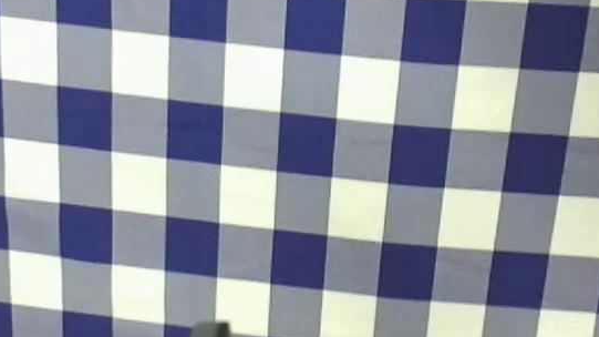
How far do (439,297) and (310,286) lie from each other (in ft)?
0.32

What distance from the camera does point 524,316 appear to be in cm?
59.6

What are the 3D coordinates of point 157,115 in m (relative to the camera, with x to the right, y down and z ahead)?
(-0.101, -0.037, 0.586)

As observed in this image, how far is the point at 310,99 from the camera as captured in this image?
577mm

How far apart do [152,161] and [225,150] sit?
0.178 feet

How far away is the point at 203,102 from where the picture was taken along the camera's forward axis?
582 mm

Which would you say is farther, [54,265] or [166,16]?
[54,265]

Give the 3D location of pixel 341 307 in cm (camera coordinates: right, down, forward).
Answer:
(3.2, 10.5, 60.4)

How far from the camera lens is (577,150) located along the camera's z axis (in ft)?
1.88

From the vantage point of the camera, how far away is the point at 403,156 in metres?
0.58

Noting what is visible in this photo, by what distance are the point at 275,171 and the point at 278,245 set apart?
56mm

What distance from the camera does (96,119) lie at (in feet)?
1.93

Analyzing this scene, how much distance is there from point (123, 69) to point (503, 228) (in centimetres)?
29.3

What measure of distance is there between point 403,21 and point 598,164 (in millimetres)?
169

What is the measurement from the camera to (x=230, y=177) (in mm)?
591

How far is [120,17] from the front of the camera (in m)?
0.57

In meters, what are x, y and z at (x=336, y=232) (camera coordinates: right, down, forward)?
(0.027, 0.047, 0.593)

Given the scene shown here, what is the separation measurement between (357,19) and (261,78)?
7.6 centimetres

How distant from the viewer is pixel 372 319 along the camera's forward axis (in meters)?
0.60

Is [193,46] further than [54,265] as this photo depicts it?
No
